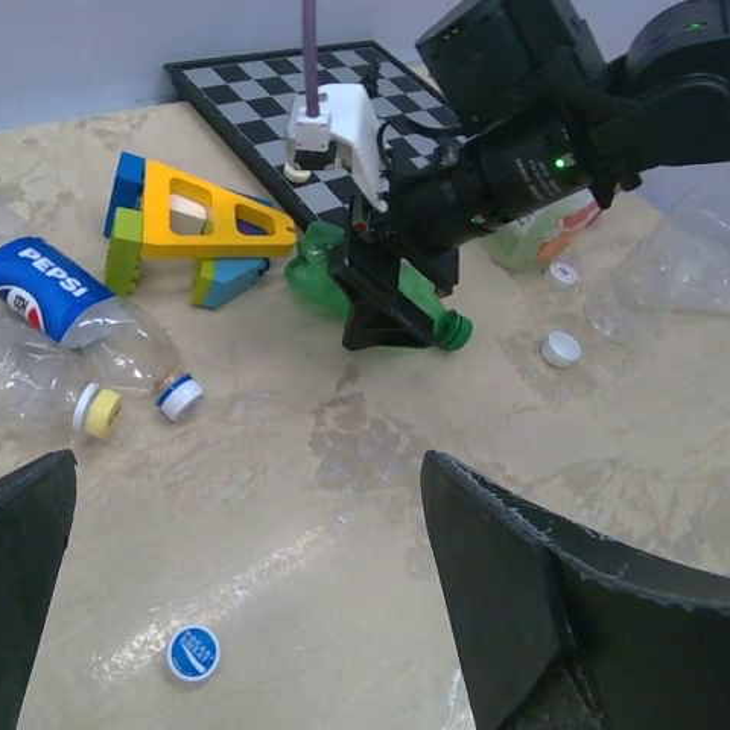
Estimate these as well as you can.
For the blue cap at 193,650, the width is 2.8cm.
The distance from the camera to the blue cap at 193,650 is 31.8cm.
